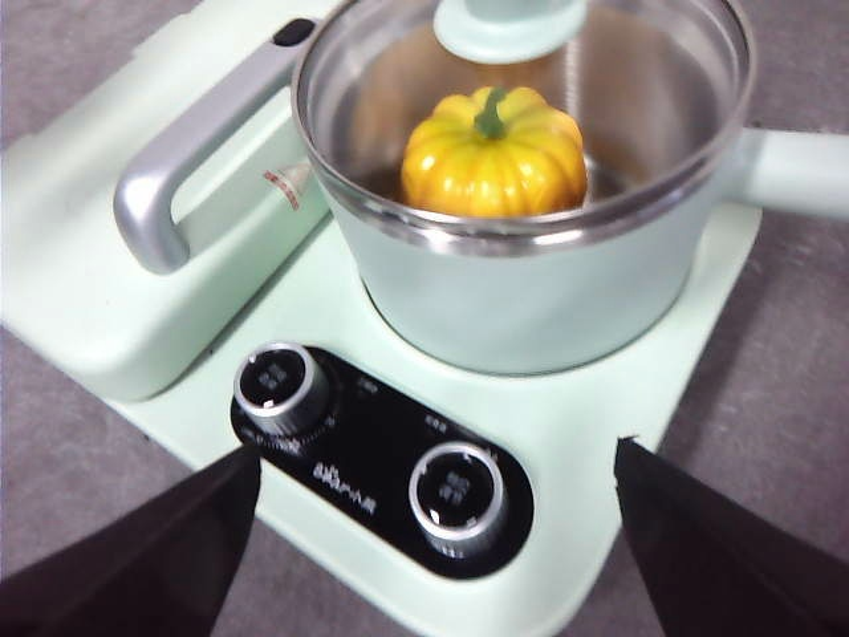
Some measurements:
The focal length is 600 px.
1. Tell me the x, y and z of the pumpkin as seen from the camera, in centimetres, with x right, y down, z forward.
(2.4, -6.5, 23.7)
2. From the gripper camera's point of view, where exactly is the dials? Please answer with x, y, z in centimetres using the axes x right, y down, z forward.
(0.0, 4.9, 20.8)
